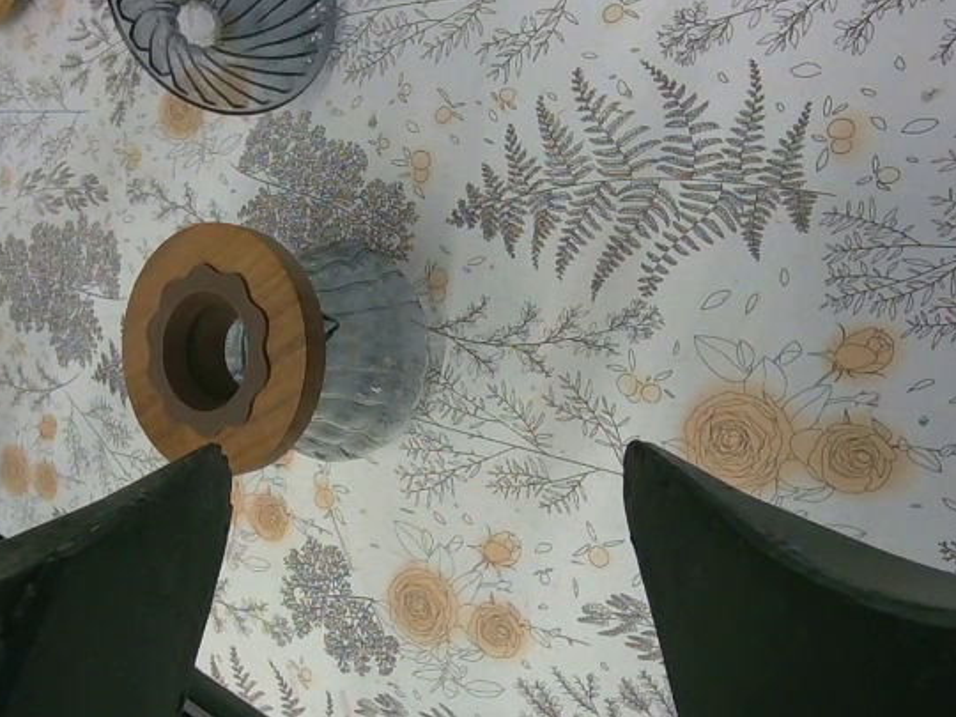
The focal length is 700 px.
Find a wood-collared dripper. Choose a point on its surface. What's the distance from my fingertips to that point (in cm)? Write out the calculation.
Where the fingertips would meet: pixel (423, 462), depth ≈ 14.9 cm
Wood-collared dripper: pixel (285, 356), depth ≈ 25.1 cm
Ahead = object depth − fingertip depth = 25.1 − 14.9 = 10.2 cm
Right of the fingertips ≈ -5.1 cm
Down from the fingertips ≈ -2.5 cm
Straight-line distance = √(ahead² + right² + down²) = √(10.2² + (-5.1)² + (-2.5)²) = 11.7 cm
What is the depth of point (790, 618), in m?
0.081
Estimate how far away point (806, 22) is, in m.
0.262
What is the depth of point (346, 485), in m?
0.372
